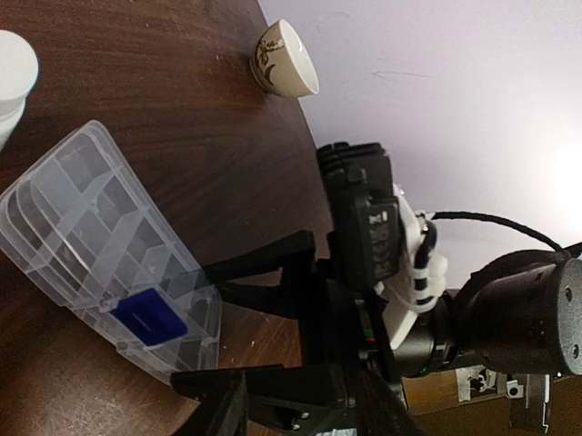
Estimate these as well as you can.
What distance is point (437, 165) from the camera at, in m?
About 0.558 m.

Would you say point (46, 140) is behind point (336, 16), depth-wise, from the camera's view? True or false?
False.

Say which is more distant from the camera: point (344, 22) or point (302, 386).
Point (344, 22).

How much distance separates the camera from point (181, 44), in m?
About 0.241 m.

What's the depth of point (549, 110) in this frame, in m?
About 0.445 m.

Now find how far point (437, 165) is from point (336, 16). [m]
About 0.363 m.

